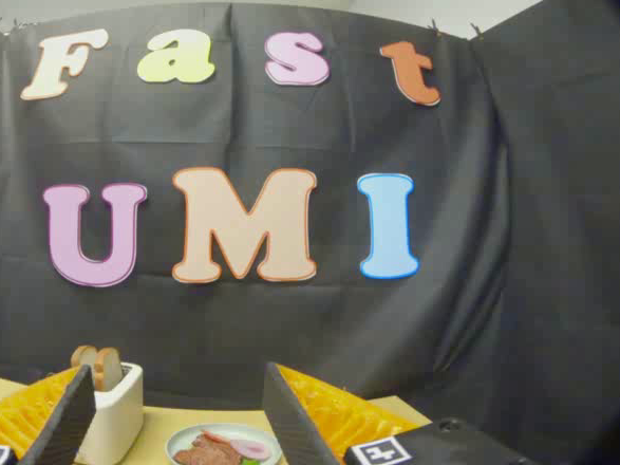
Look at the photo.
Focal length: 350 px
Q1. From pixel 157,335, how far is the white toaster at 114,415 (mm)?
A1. The 3D distance between pixel 157,335 and the white toaster at 114,415 comes to 370 mm.

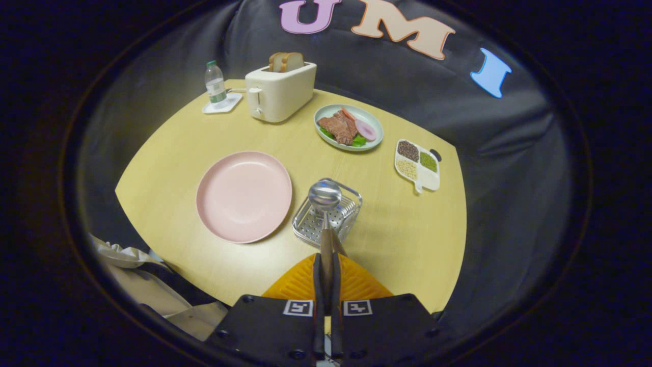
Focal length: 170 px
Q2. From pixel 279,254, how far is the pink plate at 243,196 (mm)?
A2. The 3D distance between pixel 279,254 and the pink plate at 243,196 comes to 150 mm.

